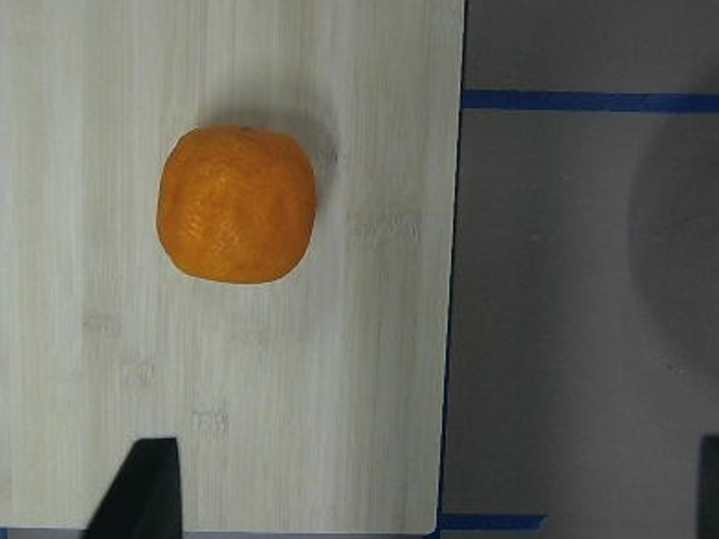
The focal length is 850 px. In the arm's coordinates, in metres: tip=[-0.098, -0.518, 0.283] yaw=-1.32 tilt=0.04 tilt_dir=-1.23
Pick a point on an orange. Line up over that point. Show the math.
Orange: at (237, 197)
Where the gripper would land: (372, 204)
Error right in the picture ≈ -0.061 m
Error up in the picture ≈ 0.018 m
Picture right, in the arm's axes = (cos(yaw), sin(yaw)) = (cos(-1.32), sin(-1.32)) = (0.248, -0.969)
Picture up, in the arm's axes = (-sin(yaw), cos(yaw)) = (0.969, 0.248)
Move = error right × picture right + error up × picture up = -0.061 × (0.248, -0.969) + 0.018 × (0.969, 0.248) = (0.002, 0.064) m
New position = tip + move = (-0.098, -0.518) + (0.002, 0.064) = (-0.096, -0.454) m
Length of the move = √(0.002² + 0.064²) = 0.064 m
Already lined up (within 0.02 m)? 0.064 ≥ 0.02, so no
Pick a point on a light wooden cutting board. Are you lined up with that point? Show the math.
Light wooden cutting board: at (138, 21)
Where the gripper would land: (372, 204)
Error right in the picture ≈ -0.114 m
Error up in the picture ≈ 0.097 m
Picture right, in the arm's axes = (cos(yaw), sin(yaw)) = (cos(-1.32), sin(-1.32)) = (0.248, -0.969)
Picture up, in the arm's axes = (-sin(yaw), cos(yaw)) = (0.969, 0.248)
Move = error right × picture right + error up × picture up = -0.114 × (0.248, -0.969) + 0.097 × (0.969, 0.248) = (0.066, 0.135) m
New position = tip + move = (-0.098, -0.518) + (0.066, 0.135) = (-0.032, -0.383) m
Length of the move = √(0.066² + 0.135²) = 0.150 m
Lined up (within 0.02 m)? 0.150 ≥ 0.02, so no
